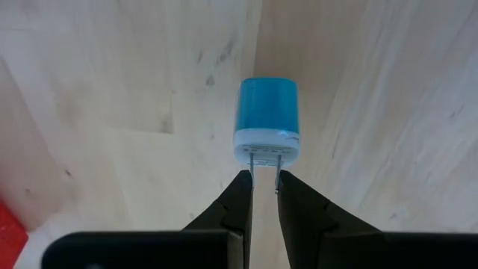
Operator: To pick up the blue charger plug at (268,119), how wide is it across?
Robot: approx. 28 mm
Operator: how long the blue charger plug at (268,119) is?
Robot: approx. 41 mm
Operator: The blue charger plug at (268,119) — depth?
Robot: approx. 104 mm
